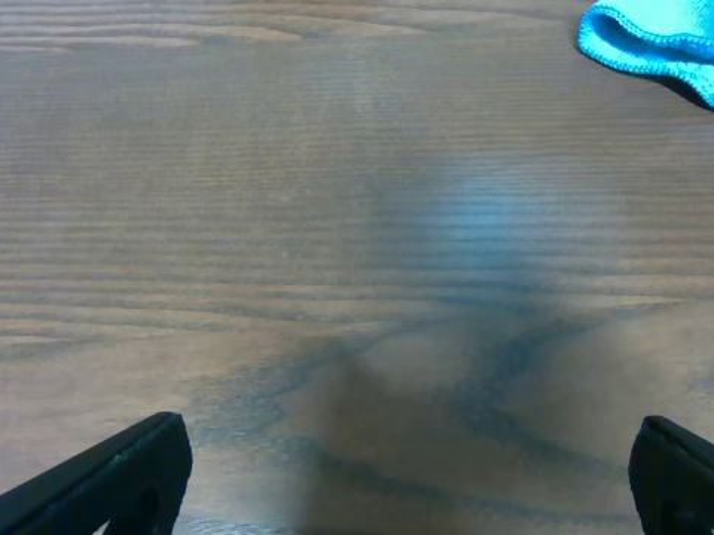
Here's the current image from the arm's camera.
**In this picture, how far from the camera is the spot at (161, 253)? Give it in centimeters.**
23.4cm.

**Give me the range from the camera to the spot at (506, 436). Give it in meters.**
0.182m.

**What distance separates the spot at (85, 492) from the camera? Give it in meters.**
0.071m.

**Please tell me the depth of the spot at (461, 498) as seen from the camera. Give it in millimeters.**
174mm.

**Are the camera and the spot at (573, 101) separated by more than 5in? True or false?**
True.

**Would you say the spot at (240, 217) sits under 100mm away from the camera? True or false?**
False.

